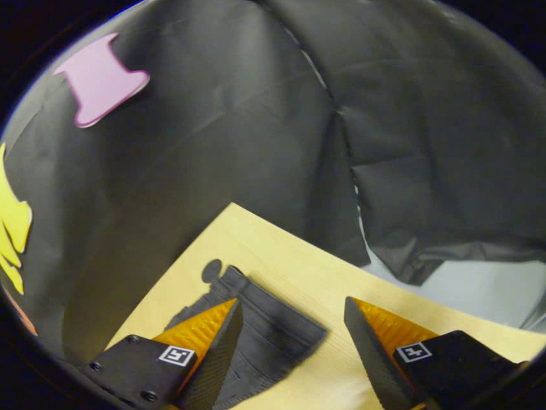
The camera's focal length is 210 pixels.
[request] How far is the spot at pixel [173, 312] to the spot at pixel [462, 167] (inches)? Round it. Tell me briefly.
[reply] My estimate is 34in.
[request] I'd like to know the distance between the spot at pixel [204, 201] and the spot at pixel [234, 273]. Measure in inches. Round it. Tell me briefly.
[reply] 10in
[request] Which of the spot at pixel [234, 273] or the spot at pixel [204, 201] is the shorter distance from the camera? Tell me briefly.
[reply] That's the spot at pixel [234, 273].
